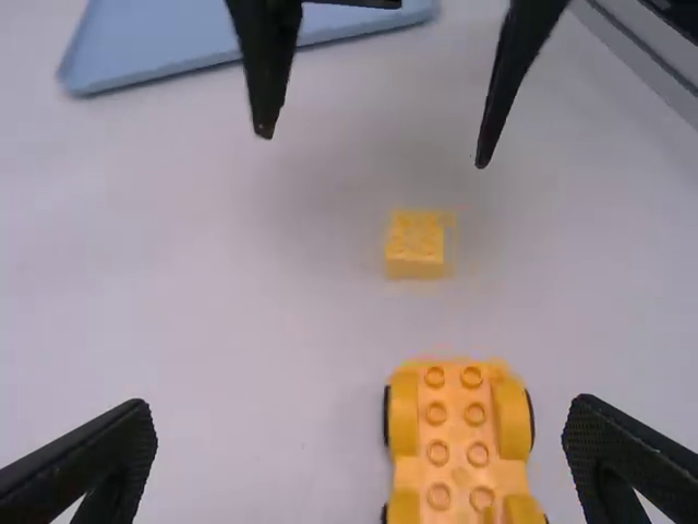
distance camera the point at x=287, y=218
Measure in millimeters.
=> Close to 285 millimeters.
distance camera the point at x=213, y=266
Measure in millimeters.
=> Close to 269 millimeters.
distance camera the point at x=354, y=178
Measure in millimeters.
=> Close to 299 millimeters.
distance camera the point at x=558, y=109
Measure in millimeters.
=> Close to 315 millimeters.
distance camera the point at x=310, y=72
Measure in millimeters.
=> Close to 383 millimeters.
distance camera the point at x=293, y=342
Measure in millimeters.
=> Close to 232 millimeters.
